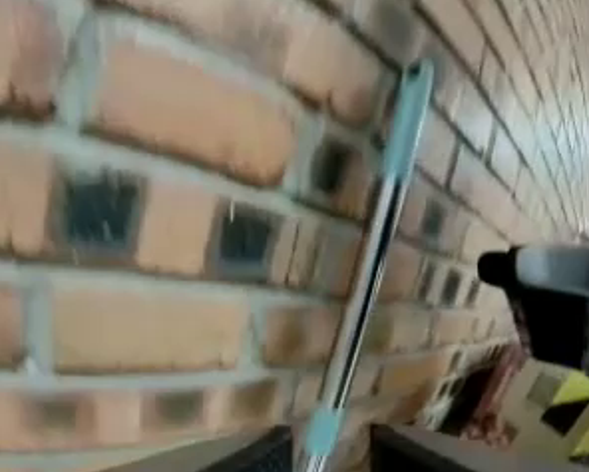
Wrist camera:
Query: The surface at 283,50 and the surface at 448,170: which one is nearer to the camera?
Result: the surface at 283,50
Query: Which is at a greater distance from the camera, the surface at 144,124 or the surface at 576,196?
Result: the surface at 576,196
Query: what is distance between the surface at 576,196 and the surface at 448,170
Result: 84 centimeters
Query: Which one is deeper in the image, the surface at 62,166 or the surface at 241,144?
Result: the surface at 241,144
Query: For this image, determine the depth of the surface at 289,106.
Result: 18 centimeters
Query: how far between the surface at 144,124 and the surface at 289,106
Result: 8 centimeters
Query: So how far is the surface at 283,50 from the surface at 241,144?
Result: 6 centimeters
